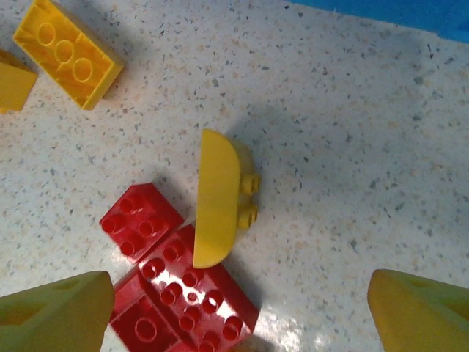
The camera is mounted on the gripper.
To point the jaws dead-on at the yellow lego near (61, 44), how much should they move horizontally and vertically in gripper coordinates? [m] Left: 0.10 m, up: 0.07 m.
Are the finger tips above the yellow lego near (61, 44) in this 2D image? No.
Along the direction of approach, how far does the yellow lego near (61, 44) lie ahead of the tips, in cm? ~11 cm.
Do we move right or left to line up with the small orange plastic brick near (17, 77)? Left.
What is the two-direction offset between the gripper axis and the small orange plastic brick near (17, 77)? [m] Left: 0.14 m, up: 0.05 m.
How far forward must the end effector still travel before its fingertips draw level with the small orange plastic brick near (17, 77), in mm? ~118 mm.
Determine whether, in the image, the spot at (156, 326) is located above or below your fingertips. Below.
